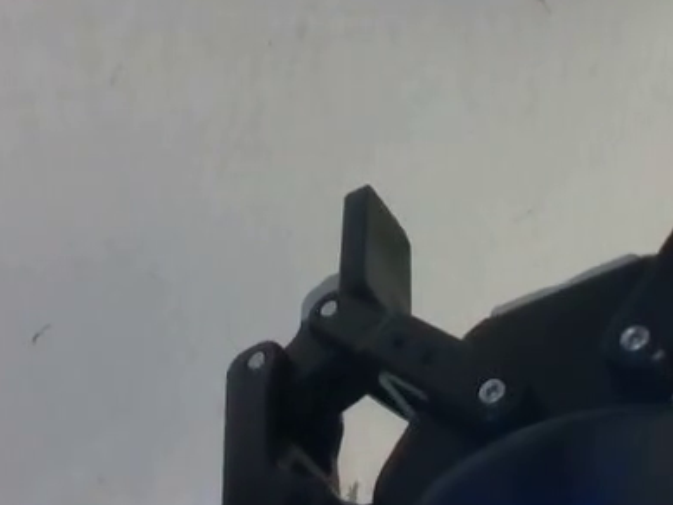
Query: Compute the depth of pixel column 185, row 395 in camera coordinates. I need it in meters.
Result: approximately 0.693 m
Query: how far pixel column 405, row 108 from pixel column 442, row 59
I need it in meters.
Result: approximately 0.034 m
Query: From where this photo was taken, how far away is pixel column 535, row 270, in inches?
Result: approximately 25.9 in
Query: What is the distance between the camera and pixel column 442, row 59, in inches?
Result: approximately 22.8 in
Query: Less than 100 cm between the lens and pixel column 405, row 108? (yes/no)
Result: yes
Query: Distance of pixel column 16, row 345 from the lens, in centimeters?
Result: approximately 66.4 cm
